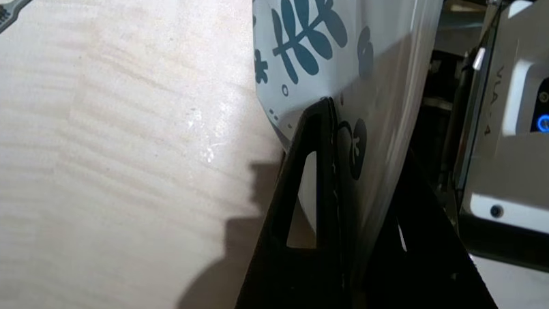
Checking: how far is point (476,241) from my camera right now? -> Approximately 14.6 inches.
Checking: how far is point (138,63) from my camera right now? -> Approximately 11.0 inches.
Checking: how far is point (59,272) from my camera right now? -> Approximately 11.1 inches.
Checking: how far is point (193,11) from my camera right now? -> Approximately 11.0 inches.
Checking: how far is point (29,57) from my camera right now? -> Approximately 11.1 inches.
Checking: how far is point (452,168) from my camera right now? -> Approximately 16.8 inches.
